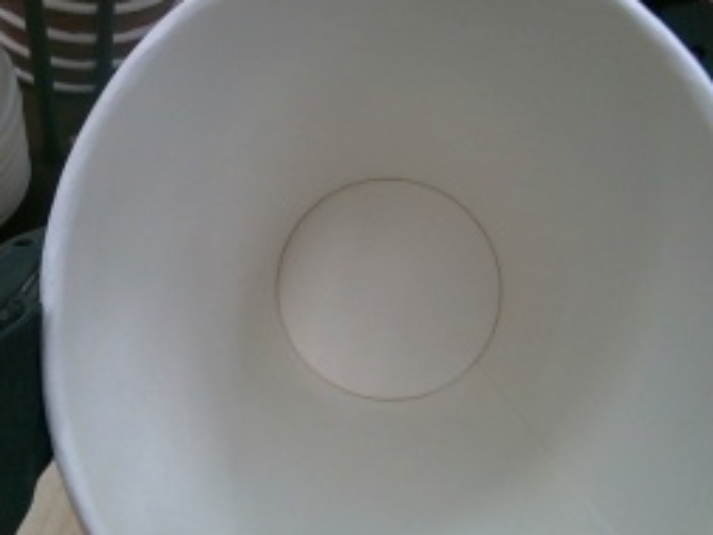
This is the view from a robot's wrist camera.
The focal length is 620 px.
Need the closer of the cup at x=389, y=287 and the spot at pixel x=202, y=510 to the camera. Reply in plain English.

Of the cup at x=389, y=287 and the spot at pixel x=202, y=510, nearest the camera position is the spot at pixel x=202, y=510.

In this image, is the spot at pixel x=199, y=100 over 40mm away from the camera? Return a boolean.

True

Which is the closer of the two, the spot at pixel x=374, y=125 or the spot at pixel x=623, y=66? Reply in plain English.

Checking the spot at pixel x=374, y=125 against the spot at pixel x=623, y=66, the one with less depth is the spot at pixel x=623, y=66.

